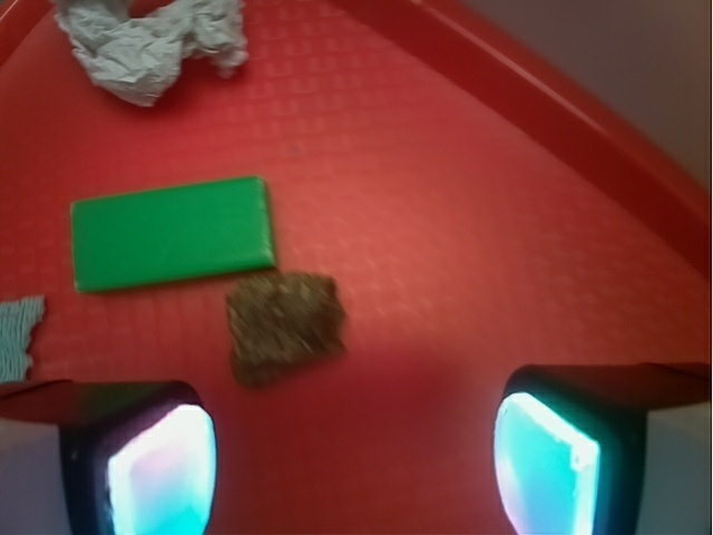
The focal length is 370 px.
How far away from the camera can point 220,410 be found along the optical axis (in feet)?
0.393

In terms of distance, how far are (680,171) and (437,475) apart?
5.52 inches

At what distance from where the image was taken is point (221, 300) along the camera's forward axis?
12.4 centimetres

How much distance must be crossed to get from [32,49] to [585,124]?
21.5 centimetres

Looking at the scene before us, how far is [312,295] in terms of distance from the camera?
0.103 m

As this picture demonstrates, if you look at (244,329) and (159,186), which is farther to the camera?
(159,186)

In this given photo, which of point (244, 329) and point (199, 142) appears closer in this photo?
point (244, 329)

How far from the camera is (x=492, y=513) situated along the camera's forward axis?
120mm

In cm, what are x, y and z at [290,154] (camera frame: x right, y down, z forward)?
(-1.7, -4.2, 13.1)

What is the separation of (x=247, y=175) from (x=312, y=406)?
83mm

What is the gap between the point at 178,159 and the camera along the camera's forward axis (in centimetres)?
12.9

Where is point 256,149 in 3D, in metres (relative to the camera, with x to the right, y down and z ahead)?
(-0.029, -0.044, 0.131)

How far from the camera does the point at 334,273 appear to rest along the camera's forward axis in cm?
12.7

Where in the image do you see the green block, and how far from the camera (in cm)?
(171,233), 11.4 cm

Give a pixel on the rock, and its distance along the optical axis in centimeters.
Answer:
(284, 326), 10.0 centimeters

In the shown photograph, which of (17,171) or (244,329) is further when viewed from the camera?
(17,171)

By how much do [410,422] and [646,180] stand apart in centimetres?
12.2

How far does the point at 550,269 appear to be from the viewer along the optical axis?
0.131 meters

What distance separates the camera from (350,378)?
0.405ft
